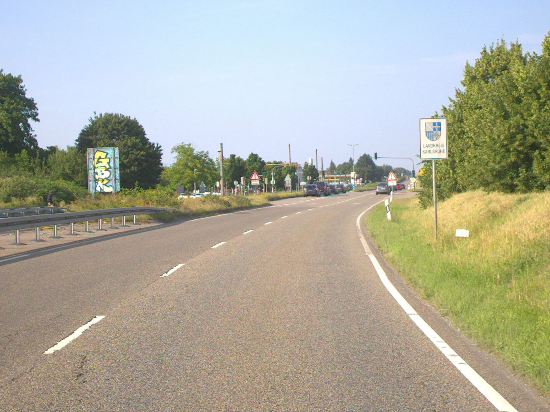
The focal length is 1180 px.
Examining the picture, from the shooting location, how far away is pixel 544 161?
3361 cm

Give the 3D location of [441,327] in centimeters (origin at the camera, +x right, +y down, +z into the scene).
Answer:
(179, 131, 1275)

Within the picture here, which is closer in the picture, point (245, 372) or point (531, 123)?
point (245, 372)

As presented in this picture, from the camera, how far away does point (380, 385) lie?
904 cm

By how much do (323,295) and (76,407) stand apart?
8.52 m

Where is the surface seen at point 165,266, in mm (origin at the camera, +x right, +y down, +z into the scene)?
(-1990, 1089, 21345)

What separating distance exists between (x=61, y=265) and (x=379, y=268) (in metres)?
5.74

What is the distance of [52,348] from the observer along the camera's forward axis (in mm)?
10807

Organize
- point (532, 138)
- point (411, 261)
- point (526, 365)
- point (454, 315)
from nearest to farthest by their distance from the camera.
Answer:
point (526, 365), point (454, 315), point (411, 261), point (532, 138)

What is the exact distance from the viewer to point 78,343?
11.2m

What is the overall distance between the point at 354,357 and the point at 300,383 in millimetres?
1603

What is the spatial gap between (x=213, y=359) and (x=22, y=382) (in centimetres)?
197

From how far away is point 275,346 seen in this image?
36.2ft

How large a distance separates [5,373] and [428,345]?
4.19 metres

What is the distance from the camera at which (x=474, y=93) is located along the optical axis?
63.3m

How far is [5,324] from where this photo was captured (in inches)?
496

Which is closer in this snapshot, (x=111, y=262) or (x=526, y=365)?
(x=526, y=365)

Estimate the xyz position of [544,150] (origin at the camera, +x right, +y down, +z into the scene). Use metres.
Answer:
(7.52, -1.55, 32.92)

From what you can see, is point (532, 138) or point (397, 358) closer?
point (397, 358)

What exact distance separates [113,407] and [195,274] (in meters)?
11.6

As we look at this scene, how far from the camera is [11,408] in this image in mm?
7999

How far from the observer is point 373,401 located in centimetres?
844

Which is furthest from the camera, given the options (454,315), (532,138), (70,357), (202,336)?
(532,138)
